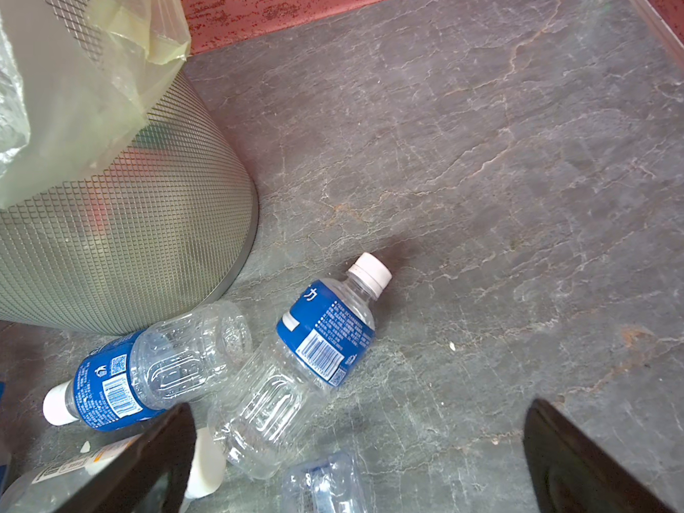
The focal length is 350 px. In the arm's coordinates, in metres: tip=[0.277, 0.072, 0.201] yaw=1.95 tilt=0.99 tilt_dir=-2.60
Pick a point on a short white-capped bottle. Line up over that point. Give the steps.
Short white-capped bottle: pixel (321, 342)
Going straight down, the gripper lands at: (412, 424)
Offset right in the picture ≈ -0.052 m
Offset up in the picture ≈ 0.047 m
Picture right, in the arm's axes = (cos(yaw), sin(yaw)) = (cos(1.95), sin(1.95)) = (-0.370, 0.929)
Picture up, in the arm's axes = (-sin(yaw), cos(yaw)) = (-0.929, -0.370)
Move = offset right · picture right + offset up · picture up = -0.052 · (-0.370, 0.929) + 0.047 · (-0.929, -0.370) = (-0.024, -0.066) m
Target = tip + move = (0.277, 0.072) + (-0.024, -0.066) = (0.253, 0.006) m
Length of the move = √((-0.024)² + (-0.066)²) = 0.070 m
Lined up to begin with (within 0.02 m)? 0.070 ≥ 0.02, so no
